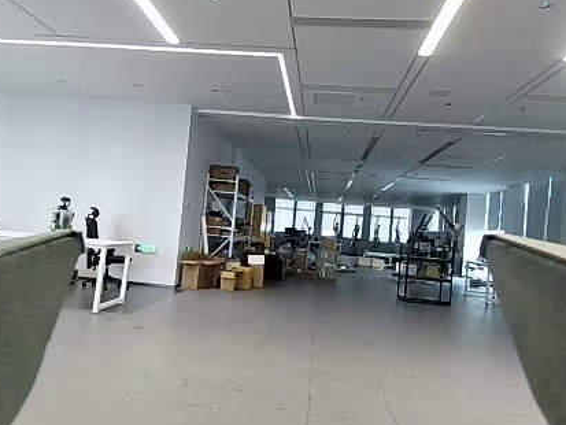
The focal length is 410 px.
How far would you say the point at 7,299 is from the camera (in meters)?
0.068

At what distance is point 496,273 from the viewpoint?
0.291 ft

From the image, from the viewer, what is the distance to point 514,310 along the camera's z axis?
8.2 cm

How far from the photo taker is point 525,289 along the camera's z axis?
7.8 cm
